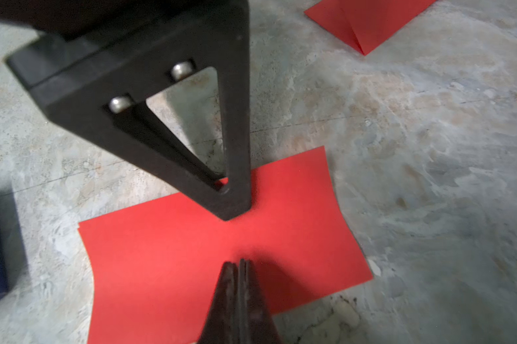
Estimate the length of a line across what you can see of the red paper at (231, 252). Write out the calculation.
Real span: about 11.5 cm
Edges: (94, 296), (342, 218)
Span in pixels = sqrt((342 - 94)^2 + (296 - 218)^2) = 260 px
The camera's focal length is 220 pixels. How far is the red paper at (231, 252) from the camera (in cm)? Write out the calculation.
Distance from the camera = focal length * real span / span in pixels = 220 * 11.5 / 260 = 9.7 cm
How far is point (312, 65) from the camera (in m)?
0.15
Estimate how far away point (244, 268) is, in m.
0.09
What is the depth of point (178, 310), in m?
0.09
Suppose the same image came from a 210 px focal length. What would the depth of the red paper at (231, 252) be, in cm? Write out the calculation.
Distance from the camera = focal length * real span / span in pixels = 210 * 11.5 / 260 = 9.3 cm
